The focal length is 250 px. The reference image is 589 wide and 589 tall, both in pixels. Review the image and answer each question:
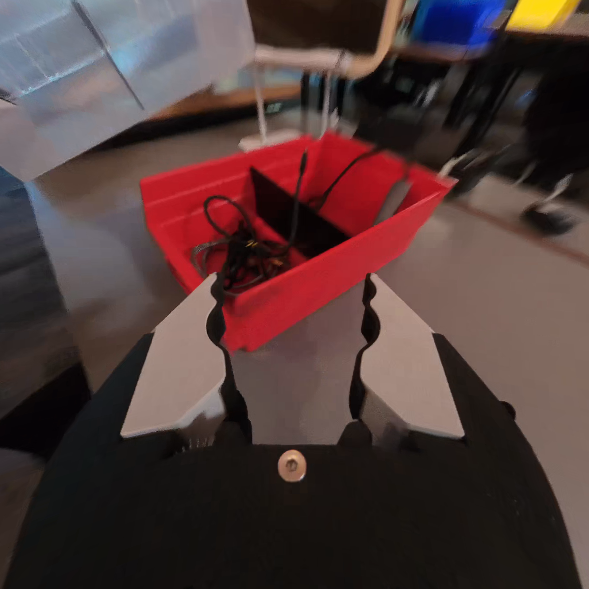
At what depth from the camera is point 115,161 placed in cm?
52.6

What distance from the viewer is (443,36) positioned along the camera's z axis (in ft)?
4.370

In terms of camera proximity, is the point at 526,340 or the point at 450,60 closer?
the point at 526,340

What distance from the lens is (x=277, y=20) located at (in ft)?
1.367

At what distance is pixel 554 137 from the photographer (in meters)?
1.382

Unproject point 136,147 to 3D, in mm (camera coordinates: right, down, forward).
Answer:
(-368, -341, 575)

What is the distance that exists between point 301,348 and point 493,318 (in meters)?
0.230

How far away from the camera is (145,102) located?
0.794ft

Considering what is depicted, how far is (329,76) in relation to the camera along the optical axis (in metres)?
0.453

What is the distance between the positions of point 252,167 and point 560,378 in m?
0.415

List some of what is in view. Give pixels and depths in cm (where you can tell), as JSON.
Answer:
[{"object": "red bin", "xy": [318, 286], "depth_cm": 23.4}, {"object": "hub", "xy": [393, 198], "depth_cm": 30.1}, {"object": "cables", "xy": [242, 252]}]

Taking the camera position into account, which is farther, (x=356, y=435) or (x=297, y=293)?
(x=297, y=293)

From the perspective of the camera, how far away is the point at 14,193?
1737 millimetres

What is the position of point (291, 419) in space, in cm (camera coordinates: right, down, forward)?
(-0.3, 10.8, 21.3)

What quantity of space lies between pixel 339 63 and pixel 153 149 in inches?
17.09

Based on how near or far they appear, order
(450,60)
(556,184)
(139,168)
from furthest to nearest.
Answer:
1. (556,184)
2. (450,60)
3. (139,168)

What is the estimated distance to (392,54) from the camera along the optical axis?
1.450 meters

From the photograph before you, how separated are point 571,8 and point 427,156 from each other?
167.6 cm
